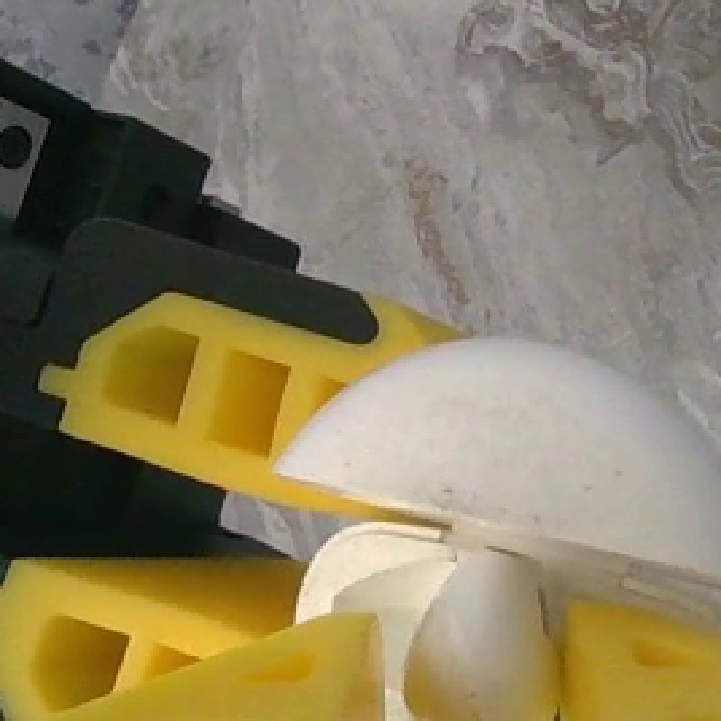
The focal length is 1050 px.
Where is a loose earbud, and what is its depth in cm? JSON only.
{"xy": [480, 657], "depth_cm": 8.7}
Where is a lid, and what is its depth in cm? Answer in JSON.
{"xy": [525, 445], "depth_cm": 9.2}
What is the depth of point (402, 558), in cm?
9.8
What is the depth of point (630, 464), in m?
0.092
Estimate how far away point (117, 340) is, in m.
0.125
